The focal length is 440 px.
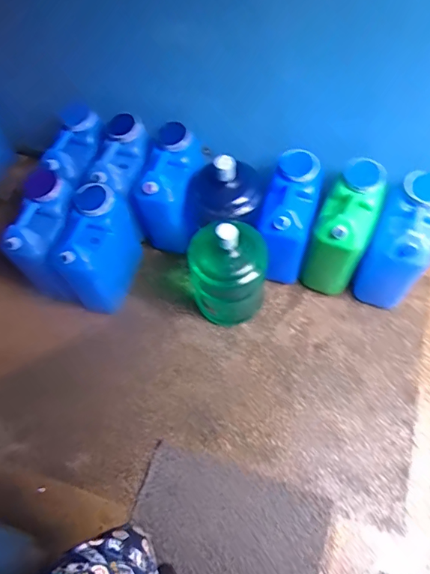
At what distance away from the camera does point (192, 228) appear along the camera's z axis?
5.936 ft

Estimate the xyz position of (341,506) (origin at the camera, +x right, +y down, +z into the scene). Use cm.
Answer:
(40.2, 70.0, 139.1)

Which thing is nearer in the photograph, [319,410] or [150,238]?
[319,410]

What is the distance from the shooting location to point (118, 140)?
1.610 m

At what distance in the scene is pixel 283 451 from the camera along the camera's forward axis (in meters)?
1.474

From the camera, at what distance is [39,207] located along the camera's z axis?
4.968 ft

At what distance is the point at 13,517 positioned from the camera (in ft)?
4.684

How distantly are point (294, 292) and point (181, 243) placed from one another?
0.534 m

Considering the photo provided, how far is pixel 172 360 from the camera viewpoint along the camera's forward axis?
1628 mm

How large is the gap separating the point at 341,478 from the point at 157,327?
0.829 m

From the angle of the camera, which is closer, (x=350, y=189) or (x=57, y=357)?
(x=350, y=189)

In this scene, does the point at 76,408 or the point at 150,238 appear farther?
the point at 150,238

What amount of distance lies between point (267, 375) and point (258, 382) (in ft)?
0.140

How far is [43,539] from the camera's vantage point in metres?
1.405

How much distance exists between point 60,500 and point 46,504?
0.141 feet

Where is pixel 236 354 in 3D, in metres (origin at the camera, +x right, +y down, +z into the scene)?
(0.080, 0.250, 1.627)

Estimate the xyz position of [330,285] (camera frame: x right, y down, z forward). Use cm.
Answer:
(42.3, -0.4, 159.8)

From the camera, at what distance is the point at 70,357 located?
65.97 inches

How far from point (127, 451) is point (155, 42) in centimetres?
132.5

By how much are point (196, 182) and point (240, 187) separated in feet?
0.594

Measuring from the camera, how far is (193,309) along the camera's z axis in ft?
5.911
